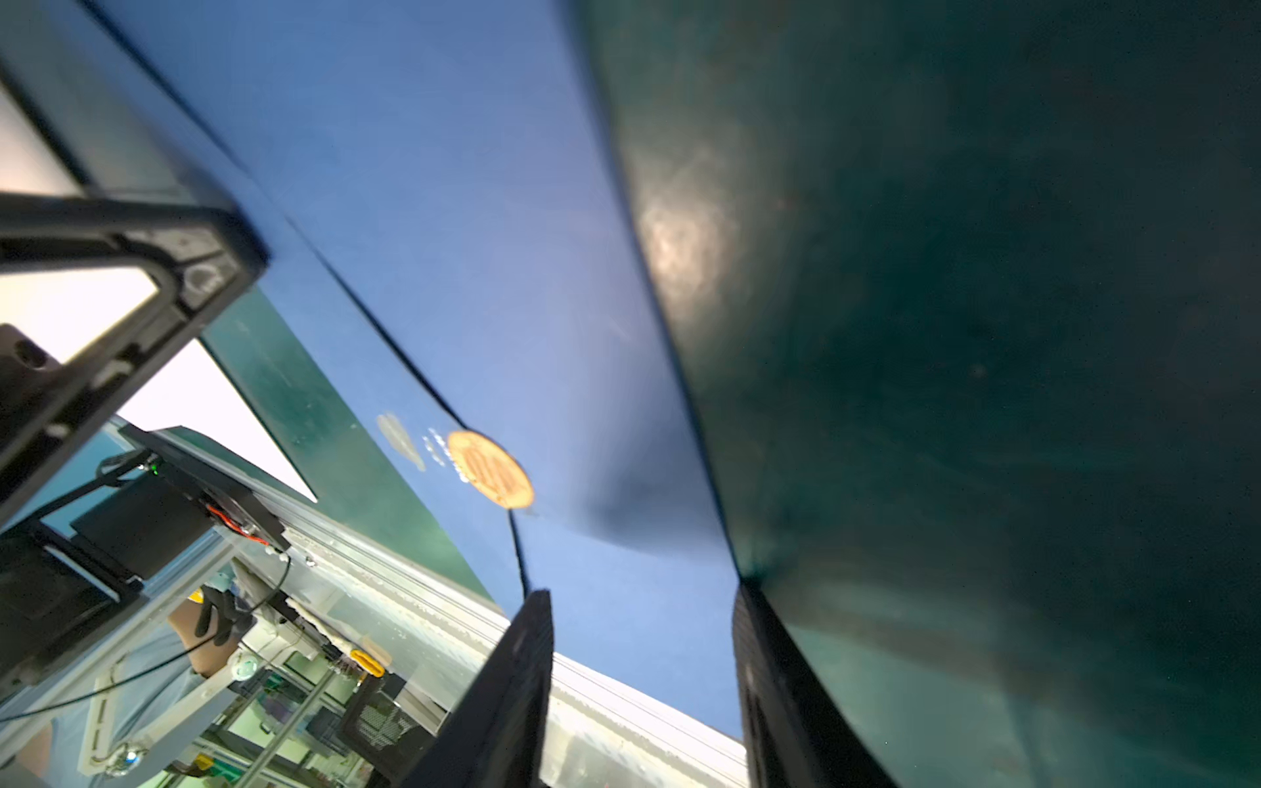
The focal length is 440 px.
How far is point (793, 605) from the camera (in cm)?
9.0
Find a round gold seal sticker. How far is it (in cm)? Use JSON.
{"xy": [492, 471], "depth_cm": 11.8}
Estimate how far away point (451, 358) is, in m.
0.095
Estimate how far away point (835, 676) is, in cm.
9.9
